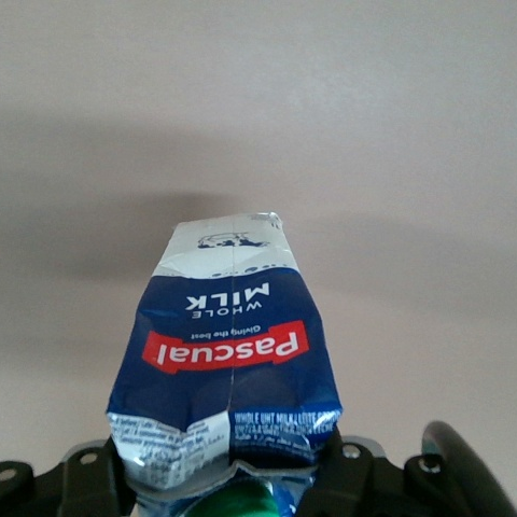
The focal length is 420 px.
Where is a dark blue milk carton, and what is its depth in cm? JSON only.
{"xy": [225, 382], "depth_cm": 12.4}
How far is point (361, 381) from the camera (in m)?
0.519
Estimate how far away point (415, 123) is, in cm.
41.6
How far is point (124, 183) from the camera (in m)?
0.422
